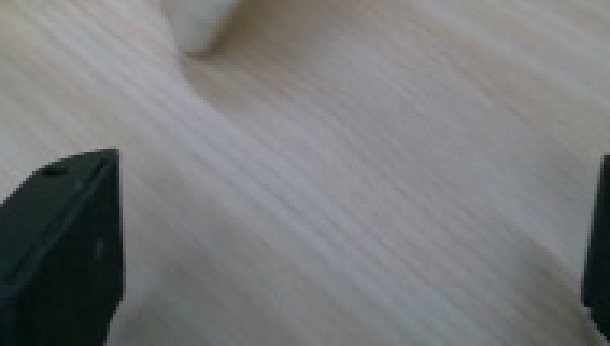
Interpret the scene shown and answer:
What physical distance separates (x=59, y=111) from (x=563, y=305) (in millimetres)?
90

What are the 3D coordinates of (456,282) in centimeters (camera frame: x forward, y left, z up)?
(11.0, -2.3, -1.7)

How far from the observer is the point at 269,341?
10.6 centimetres

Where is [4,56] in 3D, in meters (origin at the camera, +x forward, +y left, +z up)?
(0.128, 0.056, 0.022)

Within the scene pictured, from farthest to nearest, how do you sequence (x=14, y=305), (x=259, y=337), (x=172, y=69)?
(x=172, y=69)
(x=259, y=337)
(x=14, y=305)

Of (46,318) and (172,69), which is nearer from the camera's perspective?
(46,318)

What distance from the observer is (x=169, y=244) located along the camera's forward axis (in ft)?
0.369

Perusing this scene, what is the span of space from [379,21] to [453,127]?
0.084 ft

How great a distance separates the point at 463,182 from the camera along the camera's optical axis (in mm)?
118

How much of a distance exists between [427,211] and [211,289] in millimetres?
37

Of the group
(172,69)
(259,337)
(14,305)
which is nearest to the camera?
(14,305)

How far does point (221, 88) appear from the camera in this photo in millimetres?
125

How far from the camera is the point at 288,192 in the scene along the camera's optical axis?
0.383 ft

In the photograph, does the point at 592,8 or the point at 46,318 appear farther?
the point at 592,8

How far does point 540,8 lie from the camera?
5.25 inches

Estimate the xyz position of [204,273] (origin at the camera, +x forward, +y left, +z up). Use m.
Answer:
(0.111, 0.016, -0.016)

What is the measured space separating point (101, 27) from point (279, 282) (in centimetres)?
6.0

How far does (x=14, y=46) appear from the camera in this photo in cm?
12.9

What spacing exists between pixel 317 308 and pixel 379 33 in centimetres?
5.3

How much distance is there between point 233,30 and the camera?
13.1 centimetres

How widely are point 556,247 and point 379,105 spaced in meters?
0.037

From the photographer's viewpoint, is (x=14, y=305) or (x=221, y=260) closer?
(x=14, y=305)

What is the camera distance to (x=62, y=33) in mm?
130
